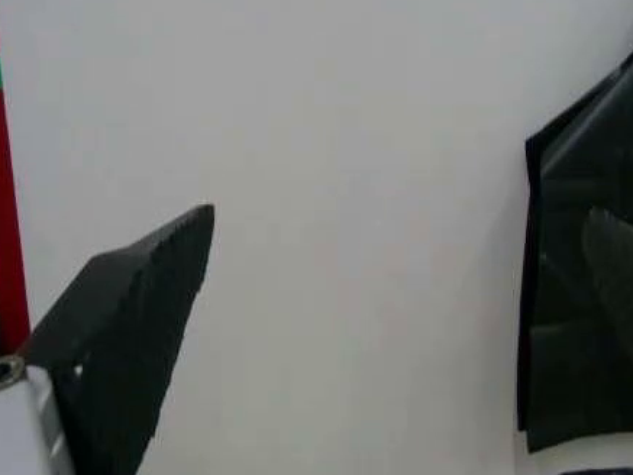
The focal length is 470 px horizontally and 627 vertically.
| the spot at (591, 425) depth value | 21.7 in |
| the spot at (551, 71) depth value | 19.9 in |
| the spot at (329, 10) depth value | 20.7 in |
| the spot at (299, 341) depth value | 24.2 in |
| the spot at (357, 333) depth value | 23.6 in |
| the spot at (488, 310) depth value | 22.4 in |
